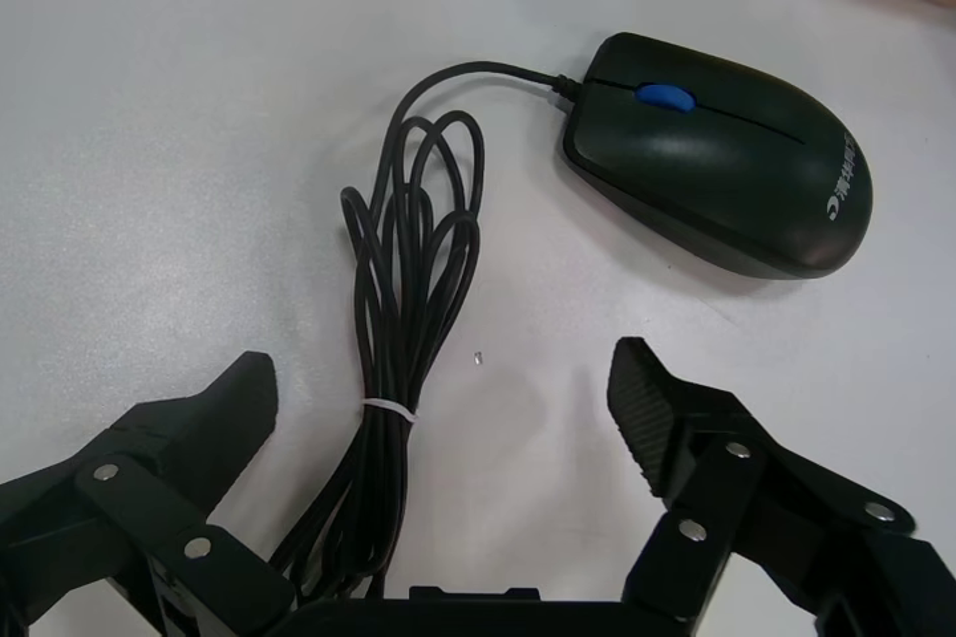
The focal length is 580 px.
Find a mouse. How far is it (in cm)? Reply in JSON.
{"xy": [722, 151], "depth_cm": 18.8}
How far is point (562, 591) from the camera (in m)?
0.177
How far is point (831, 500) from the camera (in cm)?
9.4
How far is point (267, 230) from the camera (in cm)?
17.7
